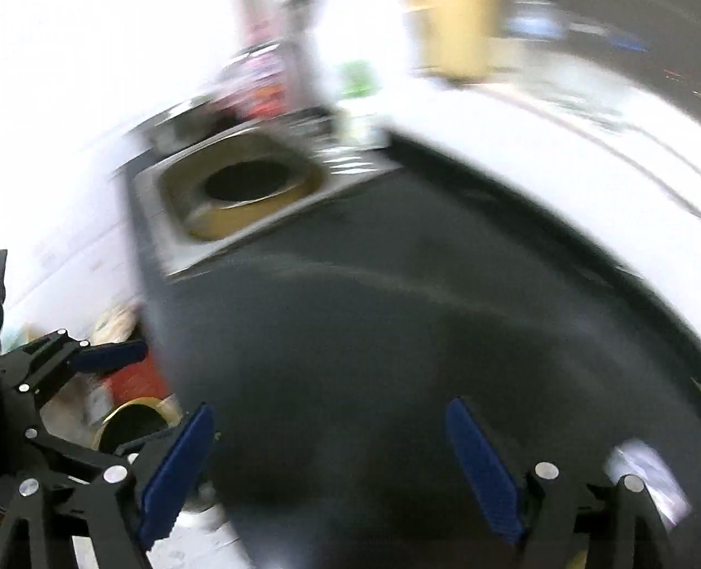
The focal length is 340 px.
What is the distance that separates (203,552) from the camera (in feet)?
2.43

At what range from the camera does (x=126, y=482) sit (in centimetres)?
5.9

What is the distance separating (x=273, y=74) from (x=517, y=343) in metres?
0.81

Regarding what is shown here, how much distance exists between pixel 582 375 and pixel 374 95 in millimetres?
563

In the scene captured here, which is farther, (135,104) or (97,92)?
(135,104)

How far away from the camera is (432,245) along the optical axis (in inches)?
17.26

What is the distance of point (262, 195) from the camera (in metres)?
0.64

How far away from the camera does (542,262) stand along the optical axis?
406 mm

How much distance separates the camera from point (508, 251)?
423mm

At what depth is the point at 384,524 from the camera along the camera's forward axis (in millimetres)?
229

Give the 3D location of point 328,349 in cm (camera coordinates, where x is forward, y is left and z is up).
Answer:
(34.7, 2.2, -6.8)

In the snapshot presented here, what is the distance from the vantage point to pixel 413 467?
10.24 inches

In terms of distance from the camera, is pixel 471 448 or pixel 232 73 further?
pixel 232 73

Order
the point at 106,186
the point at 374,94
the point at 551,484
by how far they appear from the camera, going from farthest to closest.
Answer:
the point at 106,186 > the point at 374,94 > the point at 551,484

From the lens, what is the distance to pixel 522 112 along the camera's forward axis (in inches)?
14.57

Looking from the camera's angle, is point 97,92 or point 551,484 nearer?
point 551,484

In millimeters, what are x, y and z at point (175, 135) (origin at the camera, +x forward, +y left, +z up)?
(713, 432, 386)

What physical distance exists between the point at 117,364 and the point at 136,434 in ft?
2.06

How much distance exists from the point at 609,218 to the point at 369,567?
46.7 centimetres

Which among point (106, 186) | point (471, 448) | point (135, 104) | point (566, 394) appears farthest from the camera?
point (106, 186)

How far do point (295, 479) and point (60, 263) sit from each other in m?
1.11

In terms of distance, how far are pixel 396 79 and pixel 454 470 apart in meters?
0.59

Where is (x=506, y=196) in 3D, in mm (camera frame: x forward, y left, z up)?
(460, -234, 136)
